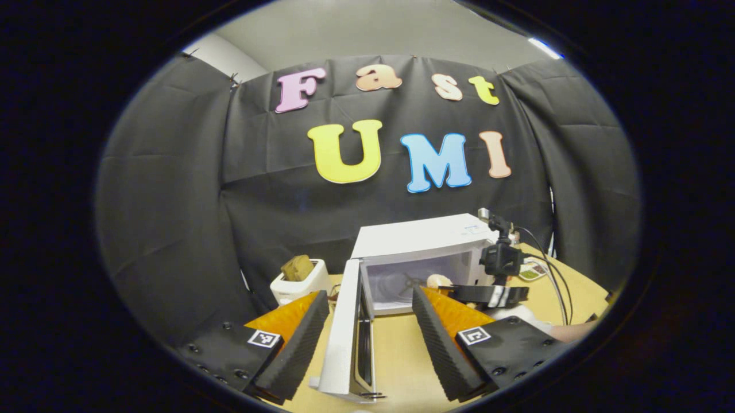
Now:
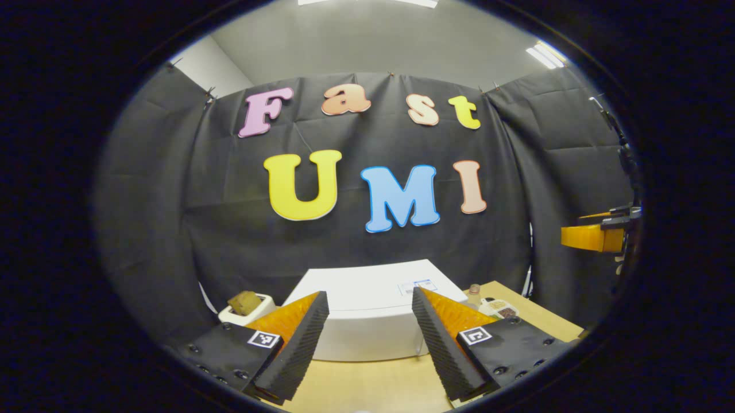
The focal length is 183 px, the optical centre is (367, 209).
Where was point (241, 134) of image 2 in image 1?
[278, 110]
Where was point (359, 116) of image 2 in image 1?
[392, 91]
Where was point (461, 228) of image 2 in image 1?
[491, 190]
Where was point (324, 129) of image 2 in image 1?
[362, 103]
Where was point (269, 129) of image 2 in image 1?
[307, 104]
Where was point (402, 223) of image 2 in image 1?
[439, 184]
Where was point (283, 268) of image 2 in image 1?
[329, 232]
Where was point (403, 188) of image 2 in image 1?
[438, 153]
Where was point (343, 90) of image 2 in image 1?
[373, 70]
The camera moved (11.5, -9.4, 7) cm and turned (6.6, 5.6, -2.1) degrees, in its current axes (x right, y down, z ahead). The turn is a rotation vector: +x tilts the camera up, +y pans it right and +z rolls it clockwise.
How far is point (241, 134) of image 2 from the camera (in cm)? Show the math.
Same point in image 1: (278, 110)
Lens distortion: too large to triangulate
Depth by eye ≈ 69.8 cm
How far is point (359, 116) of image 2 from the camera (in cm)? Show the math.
Same point in image 1: (392, 91)
Lens distortion: too large to triangulate
Depth by eye ≈ 80.3 cm
